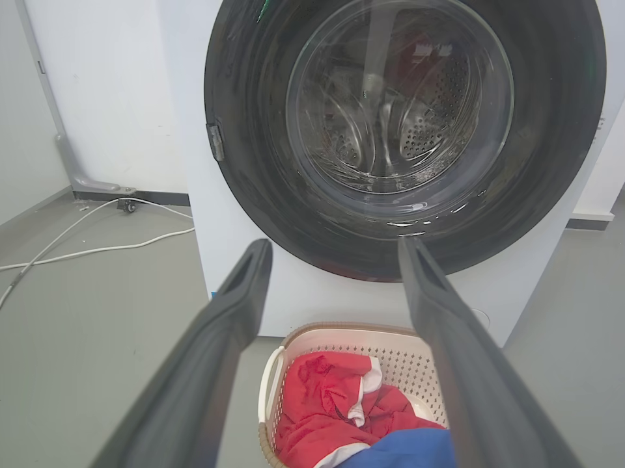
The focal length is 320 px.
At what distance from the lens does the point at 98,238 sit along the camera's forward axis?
107.5 cm

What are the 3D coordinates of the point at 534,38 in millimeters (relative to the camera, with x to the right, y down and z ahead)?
(251, -224, 324)

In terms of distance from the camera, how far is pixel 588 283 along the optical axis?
2.807 ft

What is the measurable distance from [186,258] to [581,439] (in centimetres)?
101.2

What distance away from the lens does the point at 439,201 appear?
0.492m

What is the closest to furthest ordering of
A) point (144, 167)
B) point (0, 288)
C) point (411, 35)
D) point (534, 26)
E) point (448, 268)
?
point (534, 26)
point (411, 35)
point (448, 268)
point (0, 288)
point (144, 167)

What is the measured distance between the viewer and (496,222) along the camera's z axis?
1.438 ft

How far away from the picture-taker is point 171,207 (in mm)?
1250

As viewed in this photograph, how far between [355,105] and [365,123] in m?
0.031

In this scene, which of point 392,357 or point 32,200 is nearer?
point 392,357

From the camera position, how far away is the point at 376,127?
475mm

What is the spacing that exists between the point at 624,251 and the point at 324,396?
118.2 centimetres

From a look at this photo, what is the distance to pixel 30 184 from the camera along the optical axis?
1061mm

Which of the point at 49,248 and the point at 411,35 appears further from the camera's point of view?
the point at 49,248

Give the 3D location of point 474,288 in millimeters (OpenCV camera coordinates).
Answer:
(296, 103, 562)

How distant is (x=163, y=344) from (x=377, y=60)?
682 mm

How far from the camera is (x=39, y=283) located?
89.4 cm

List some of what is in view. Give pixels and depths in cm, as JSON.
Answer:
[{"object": "door", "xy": [248, 103], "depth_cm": 41.3}]
